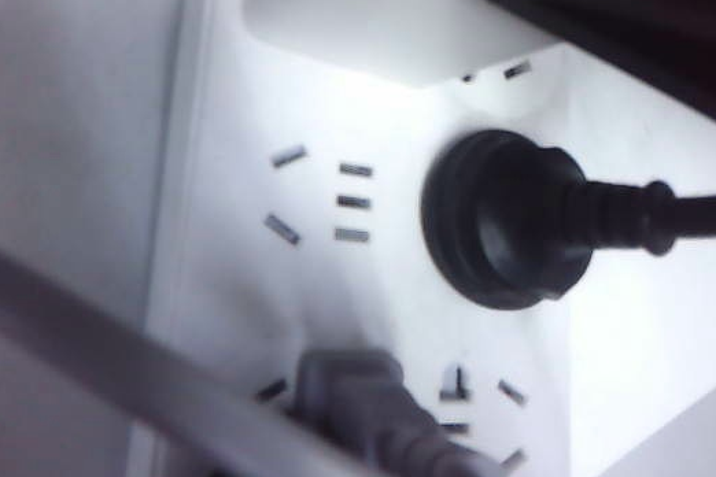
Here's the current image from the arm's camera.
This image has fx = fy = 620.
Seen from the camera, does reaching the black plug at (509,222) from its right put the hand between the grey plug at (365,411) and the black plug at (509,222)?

no

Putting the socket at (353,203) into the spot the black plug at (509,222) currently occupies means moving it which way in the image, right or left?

right

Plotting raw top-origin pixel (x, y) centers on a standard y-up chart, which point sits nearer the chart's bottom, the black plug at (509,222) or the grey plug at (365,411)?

the black plug

